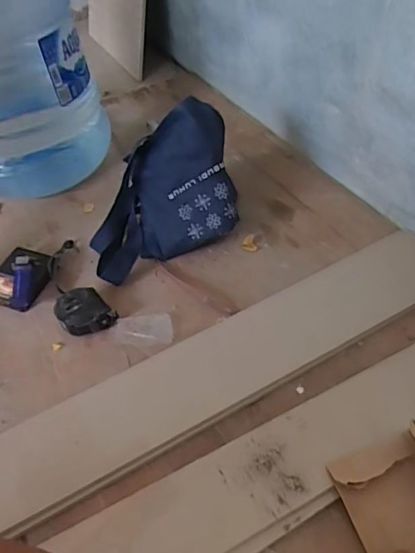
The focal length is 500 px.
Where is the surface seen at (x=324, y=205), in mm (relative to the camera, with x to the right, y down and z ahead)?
(180, -108, 760)

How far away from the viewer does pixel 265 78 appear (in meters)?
0.906

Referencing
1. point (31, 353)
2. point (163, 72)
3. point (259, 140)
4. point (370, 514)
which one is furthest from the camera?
point (163, 72)

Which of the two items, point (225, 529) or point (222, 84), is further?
point (222, 84)

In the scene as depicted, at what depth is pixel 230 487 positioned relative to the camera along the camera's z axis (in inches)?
18.01

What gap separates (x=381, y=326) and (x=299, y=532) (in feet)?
0.850

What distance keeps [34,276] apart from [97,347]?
0.500 ft

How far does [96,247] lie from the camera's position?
69.7cm

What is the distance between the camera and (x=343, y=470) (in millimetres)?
442

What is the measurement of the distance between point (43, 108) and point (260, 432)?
0.565 meters

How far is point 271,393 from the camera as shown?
0.534 m

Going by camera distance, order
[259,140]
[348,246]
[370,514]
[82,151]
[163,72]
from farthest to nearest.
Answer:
[163,72] > [259,140] > [82,151] > [348,246] > [370,514]

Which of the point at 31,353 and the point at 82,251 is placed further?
the point at 82,251

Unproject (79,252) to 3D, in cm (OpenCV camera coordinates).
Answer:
(-18.4, -3.3, 73.6)

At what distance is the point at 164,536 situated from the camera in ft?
1.425

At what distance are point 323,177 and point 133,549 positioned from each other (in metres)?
0.602

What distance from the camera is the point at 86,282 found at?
2.214 ft

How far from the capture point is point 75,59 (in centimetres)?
76.7

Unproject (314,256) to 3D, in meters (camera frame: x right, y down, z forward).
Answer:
(0.150, -0.028, 0.690)

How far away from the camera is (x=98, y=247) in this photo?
2.287 feet

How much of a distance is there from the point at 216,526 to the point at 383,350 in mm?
276

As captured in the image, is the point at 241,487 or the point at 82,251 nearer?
the point at 241,487

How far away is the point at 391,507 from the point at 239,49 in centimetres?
79.7
